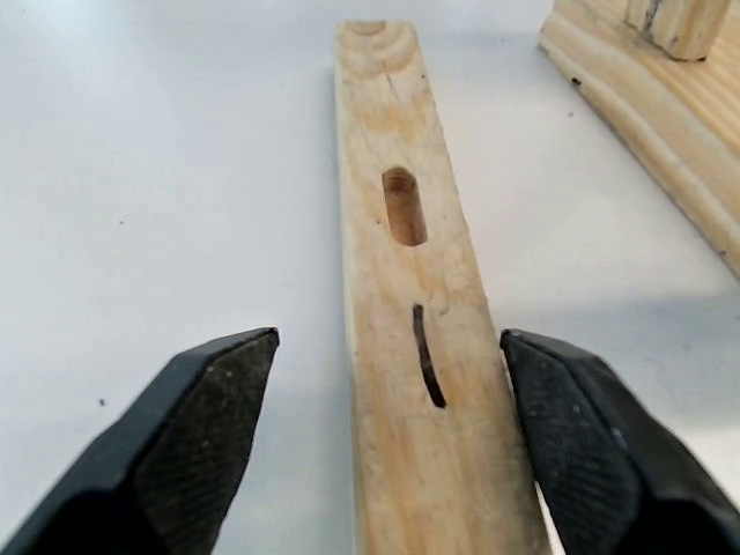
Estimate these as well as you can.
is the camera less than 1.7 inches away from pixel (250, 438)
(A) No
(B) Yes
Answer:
A
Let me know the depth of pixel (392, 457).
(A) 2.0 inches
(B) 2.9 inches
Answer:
B
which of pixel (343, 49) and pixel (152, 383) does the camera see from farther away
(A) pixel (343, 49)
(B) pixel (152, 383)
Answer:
A
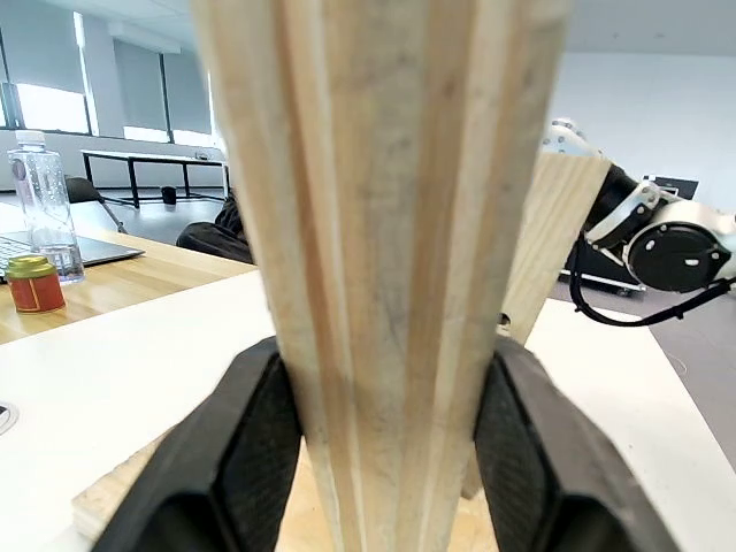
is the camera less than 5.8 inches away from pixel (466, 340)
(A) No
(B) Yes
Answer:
B
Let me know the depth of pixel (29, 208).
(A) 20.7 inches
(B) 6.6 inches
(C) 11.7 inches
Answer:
A
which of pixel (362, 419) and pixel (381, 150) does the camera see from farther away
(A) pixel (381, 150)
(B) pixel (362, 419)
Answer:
B
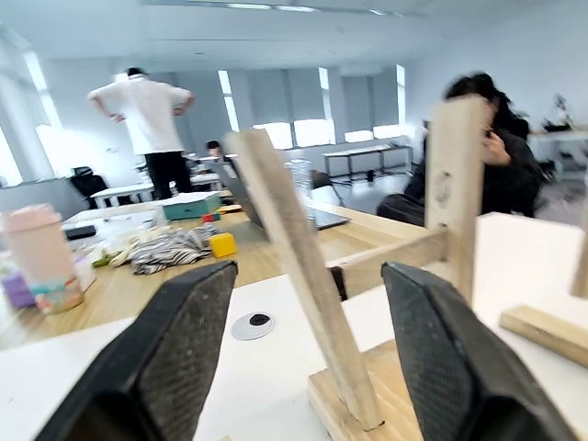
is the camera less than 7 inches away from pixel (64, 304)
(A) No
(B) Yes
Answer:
A
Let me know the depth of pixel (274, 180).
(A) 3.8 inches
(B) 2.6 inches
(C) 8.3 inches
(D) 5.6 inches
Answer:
D
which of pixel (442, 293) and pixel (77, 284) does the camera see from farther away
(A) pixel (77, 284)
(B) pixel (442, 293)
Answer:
A
